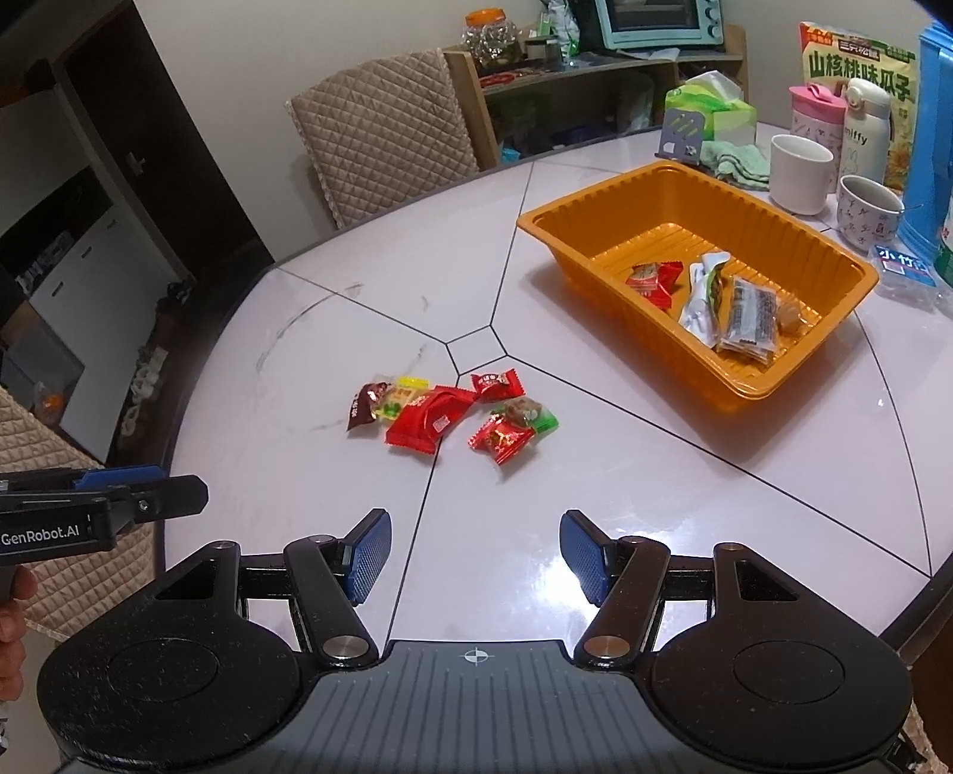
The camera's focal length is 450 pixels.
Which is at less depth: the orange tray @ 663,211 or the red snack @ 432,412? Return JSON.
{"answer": "red snack"}

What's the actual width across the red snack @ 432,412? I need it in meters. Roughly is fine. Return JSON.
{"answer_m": 0.03}

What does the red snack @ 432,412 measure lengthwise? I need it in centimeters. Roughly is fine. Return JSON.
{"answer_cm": 6}

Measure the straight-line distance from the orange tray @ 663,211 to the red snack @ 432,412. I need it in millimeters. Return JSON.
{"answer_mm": 346}

